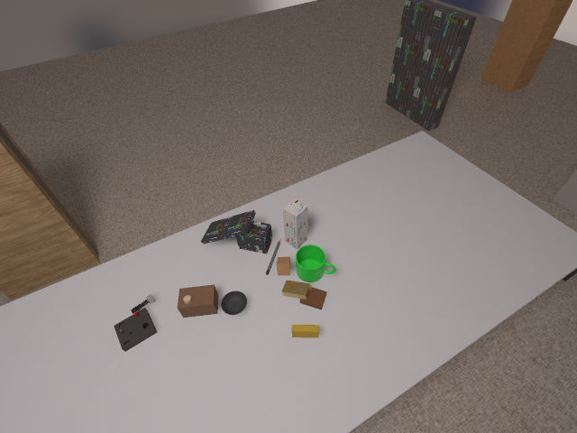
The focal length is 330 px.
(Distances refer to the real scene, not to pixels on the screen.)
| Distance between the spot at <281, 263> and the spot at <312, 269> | 9.7cm |
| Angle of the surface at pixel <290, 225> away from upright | 0 deg |
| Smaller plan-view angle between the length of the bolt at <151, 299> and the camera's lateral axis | 42 deg |
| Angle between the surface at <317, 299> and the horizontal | 1 deg |
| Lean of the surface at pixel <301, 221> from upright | 0 deg |
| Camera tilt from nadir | 42 deg |
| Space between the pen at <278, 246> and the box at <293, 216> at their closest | 1.5cm |
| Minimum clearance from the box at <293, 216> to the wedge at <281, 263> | 3.6cm |
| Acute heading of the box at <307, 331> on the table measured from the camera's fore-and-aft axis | 86 deg |
